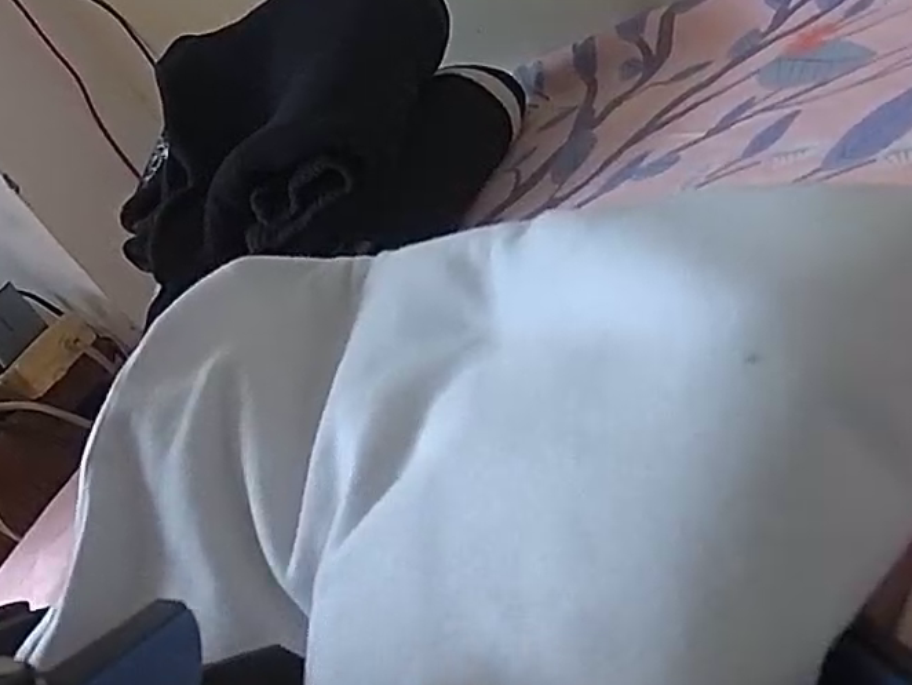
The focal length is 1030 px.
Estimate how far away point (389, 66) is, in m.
0.460
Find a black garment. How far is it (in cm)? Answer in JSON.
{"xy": [321, 128], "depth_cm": 41.7}
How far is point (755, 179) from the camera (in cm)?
30.2
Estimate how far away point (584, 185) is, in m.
0.411
